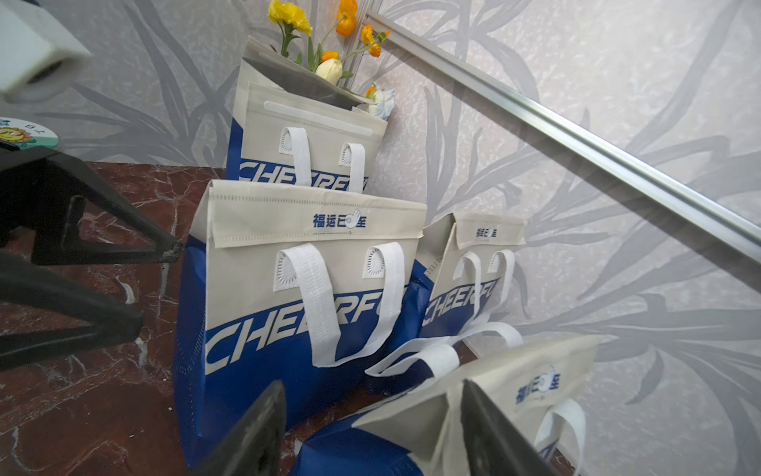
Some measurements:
Along the gripper's pointing direction, the white handle near 294,142 lies ahead of the fingertips by 29 cm.
Lining the jaws up with the white handle near 294,142 requires a translation of 10 cm to the left and 4 cm up.
The alignment correction needed for the takeout bag near 339,137 in the gripper's frame is 5 cm to the left and 4 cm up.
The along-axis distance from the fingertips to the takeout bag near 339,137 works out to 34 cm.
